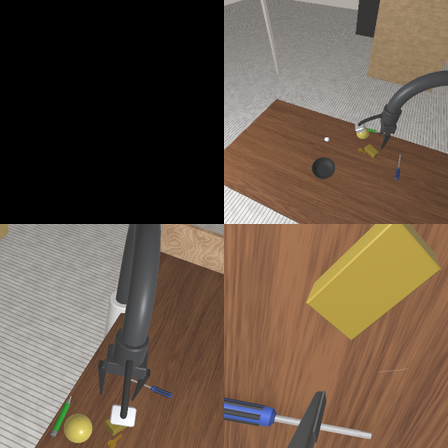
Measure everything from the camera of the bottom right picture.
**Question:** Quick one: fingertip distance to the screwdriver at (255, 414)? (in mm) Answer in JSON.
**Answer:** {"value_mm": 139}

**Question:** How far away does the box at (373, 278) sit from the point where this was shot? (in mm) Answer in JSON.
**Answer:** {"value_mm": 151}

**Question:** In this picture, the box at (373, 278) is left of the gripper or right? Answer in JSON.
**Answer:** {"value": "left"}

